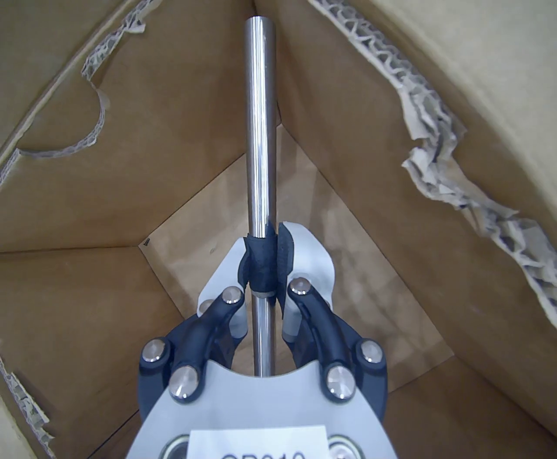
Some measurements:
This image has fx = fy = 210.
which one closer to camera, point (419, 447) or point (250, 110)?
1) point (250, 110)
2) point (419, 447)
Answer: 1
Measure point (419, 447) to the rod located at (258, 108), straight line.
1) 252 millimeters
2) 392 millimeters
Answer: 1
What's the camera's distance to point (449, 383)?
1) 176 millimeters
2) 83 millimeters
Answer: 1
Relative to point (230, 410), how far back does the rod located at (258, 108) sit?
1) 21 millimeters
2) 89 millimeters
3) 43 millimeters
Answer: 3
what depth is point (213, 218) at
1) 425 millimeters
2) 242 millimeters
Answer: 2
Estimate depth: point (360, 350).
1) 70 millimeters
2) 32 millimeters
3) 47 millimeters
4) 21 millimeters
Answer: 1
What's the depth to point (330, 229)?
1) 216 millimeters
2) 440 millimeters
3) 106 millimeters
Answer: 1
Measure how far point (360, 350) and point (250, 110) are from each other.
1) 116 millimeters
2) 63 millimeters
Answer: 1
